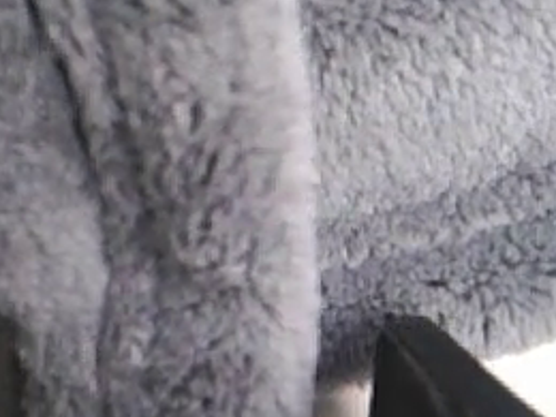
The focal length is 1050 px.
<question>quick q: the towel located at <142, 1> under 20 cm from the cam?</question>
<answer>Yes</answer>
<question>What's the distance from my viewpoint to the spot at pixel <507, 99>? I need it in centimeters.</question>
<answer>11.4</answer>
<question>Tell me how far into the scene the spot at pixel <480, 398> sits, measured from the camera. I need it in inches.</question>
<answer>3.9</answer>
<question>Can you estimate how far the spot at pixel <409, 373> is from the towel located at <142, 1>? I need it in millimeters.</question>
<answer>45</answer>
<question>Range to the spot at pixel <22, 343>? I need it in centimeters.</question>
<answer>10.9</answer>
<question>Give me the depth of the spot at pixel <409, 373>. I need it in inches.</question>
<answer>4.1</answer>
